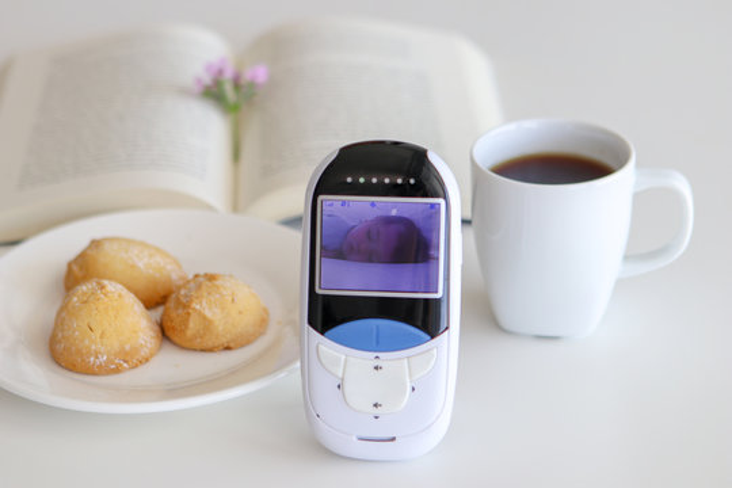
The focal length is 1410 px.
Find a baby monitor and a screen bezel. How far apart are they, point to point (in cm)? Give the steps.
Baby monitor: at (380, 298), depth ≈ 57.0 cm
Screen bezel: at (381, 292), depth ≈ 56.9 cm
Gap in the image plane ≈ 0.3 cm
Depth gap = 57.0 − 56.9 = 0.1 cm
Straight-line distance = √(gap in the image plane² + depth gap²) = √(0.3² + 0.1²) = 0.3 cm
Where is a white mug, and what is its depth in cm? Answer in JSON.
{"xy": [561, 228], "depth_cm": 62.3}
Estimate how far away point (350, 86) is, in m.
0.85
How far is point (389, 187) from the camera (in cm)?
56.2
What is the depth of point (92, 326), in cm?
61.2
